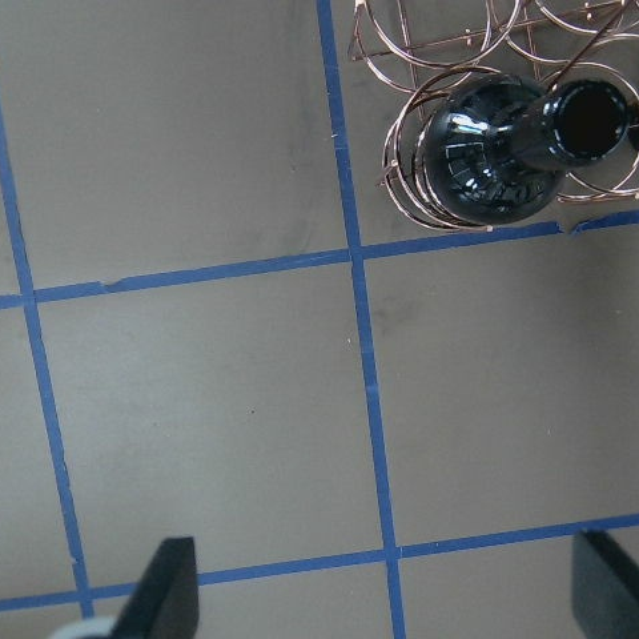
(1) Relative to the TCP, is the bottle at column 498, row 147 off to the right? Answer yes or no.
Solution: Yes.
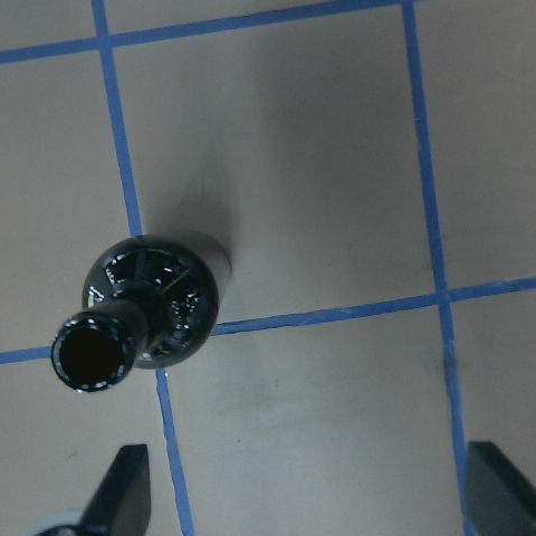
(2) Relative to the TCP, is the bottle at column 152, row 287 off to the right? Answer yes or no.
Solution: No.
